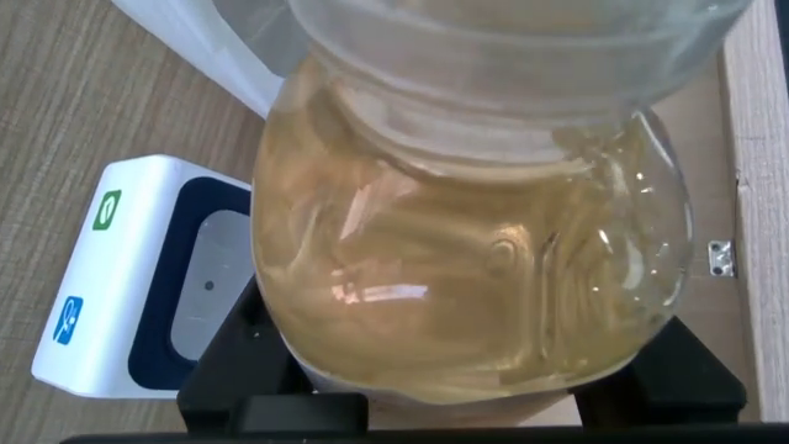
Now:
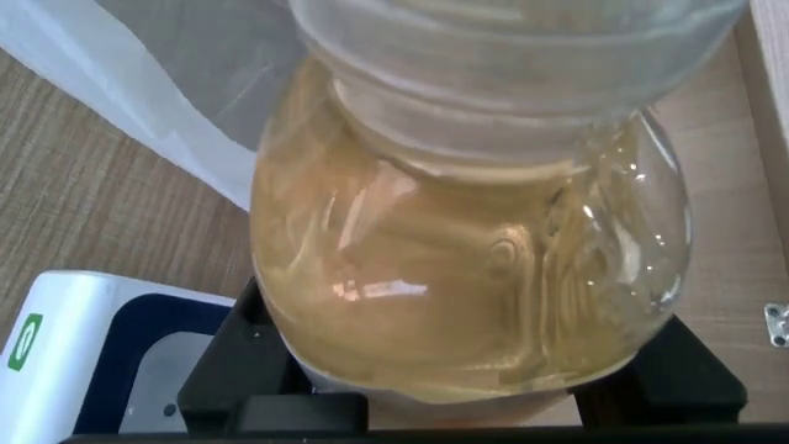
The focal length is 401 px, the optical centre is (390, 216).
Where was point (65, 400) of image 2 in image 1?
[148, 249]
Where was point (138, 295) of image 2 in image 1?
[196, 177]
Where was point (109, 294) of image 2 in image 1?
[174, 173]
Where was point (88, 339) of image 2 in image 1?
[161, 206]
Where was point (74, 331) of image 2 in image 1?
[150, 199]
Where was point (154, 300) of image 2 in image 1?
[208, 182]
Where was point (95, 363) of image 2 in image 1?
[167, 224]
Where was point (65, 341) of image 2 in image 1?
[144, 206]
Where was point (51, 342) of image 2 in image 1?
[133, 207]
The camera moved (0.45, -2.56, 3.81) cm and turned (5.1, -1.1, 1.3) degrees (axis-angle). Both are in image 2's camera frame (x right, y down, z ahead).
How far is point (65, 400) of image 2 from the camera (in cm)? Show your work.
In image 1: (148, 249)
Lens distortion: small
Without the rotation = (148, 249) rotated by (-5.1, 1.1, -1.3) degrees = (157, 290)
Shift in y = 290 - 400 = -110 px
Pixels from centre = 290 - 216 = 74 px
Depth = (focal length * move down - pixels from centre * move ahead) / shift = (401 * (-2.56) - 74 * 3.81) / (-110) = (-1026.56 - 281.94) / (-110) = -1308.5 / (-110) = 11.9 cm
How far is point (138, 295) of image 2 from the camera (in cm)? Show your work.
In image 1: (196, 177)
Lens distortion: small
Without the rotation = (196, 177) rotated by (-5.1, 1.1, -1.3) degrees = (206, 217)
Shift in y = 217 - 295 = -78 px
Pixels from centre = 217 - 216 = 1 px
Depth = (focal length * move down - pixels from centre * move ahead) / shift = (401 * (-2.56) - 1 * 3.81) / (-78) = (-1026.56 - 3.81) / (-78) = -1030.37 / (-78) = 13.2 cm
